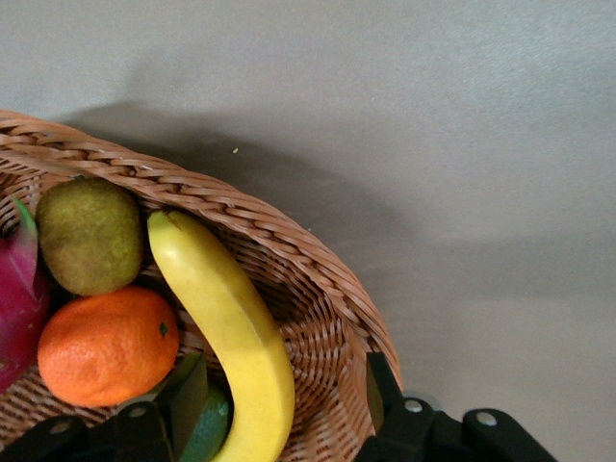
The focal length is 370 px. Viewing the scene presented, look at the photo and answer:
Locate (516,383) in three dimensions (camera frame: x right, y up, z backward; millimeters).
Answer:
(139, -102, -250)

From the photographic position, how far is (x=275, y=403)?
219mm

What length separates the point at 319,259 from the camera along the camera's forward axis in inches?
6.67

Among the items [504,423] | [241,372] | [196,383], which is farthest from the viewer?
[241,372]

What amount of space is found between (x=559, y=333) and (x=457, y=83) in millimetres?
169

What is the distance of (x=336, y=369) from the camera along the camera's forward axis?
0.787 feet

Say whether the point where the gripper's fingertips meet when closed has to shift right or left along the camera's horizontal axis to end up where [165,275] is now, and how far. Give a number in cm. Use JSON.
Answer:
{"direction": "left", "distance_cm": 7.1}

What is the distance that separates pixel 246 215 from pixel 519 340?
19.5 centimetres

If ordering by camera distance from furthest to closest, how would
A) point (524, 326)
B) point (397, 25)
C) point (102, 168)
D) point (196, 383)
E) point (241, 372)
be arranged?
point (524, 326)
point (241, 372)
point (397, 25)
point (102, 168)
point (196, 383)

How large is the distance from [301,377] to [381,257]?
9.8 centimetres

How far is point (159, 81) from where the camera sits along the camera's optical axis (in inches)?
8.70

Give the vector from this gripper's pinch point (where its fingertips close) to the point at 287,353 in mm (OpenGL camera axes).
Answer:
(-3, -15, -67)

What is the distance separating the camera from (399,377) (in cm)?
18.4

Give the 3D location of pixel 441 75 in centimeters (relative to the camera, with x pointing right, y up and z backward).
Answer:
(7.0, 8.4, -19.9)

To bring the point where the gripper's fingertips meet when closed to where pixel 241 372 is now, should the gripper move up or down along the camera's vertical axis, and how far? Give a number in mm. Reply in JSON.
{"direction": "down", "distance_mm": 21}

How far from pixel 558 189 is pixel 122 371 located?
26.4 cm

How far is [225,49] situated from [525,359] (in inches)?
10.59

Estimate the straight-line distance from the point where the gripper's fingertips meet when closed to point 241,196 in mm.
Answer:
79

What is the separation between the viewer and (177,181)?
0.17 metres

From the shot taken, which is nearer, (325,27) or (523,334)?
(325,27)

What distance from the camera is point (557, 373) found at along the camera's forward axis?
24.3 cm

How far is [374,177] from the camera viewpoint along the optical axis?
0.22m

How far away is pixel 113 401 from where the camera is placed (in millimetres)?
212

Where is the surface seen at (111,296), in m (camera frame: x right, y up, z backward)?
(-0.115, -0.037, -0.214)

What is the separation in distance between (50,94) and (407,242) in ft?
0.80

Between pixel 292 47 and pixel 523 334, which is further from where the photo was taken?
pixel 523 334
